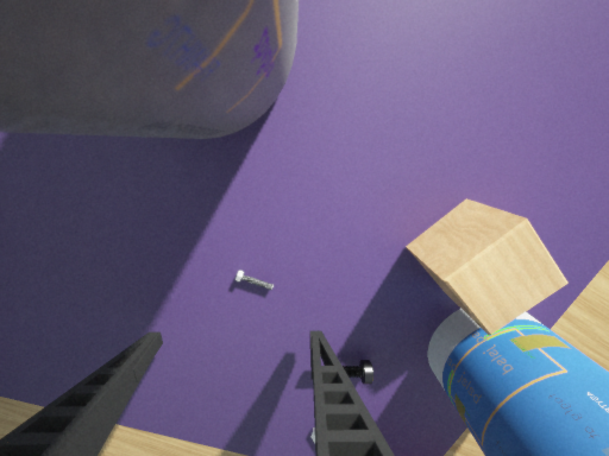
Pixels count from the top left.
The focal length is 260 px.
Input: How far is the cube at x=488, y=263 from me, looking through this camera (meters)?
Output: about 0.092 m
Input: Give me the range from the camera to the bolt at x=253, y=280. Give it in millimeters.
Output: about 123 mm
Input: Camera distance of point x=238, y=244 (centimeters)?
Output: about 12.1 cm
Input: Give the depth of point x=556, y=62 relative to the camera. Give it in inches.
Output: about 4.1 in
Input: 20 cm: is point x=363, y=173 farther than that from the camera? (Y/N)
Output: N
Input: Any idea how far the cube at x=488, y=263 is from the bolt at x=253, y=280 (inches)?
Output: about 3.7 in
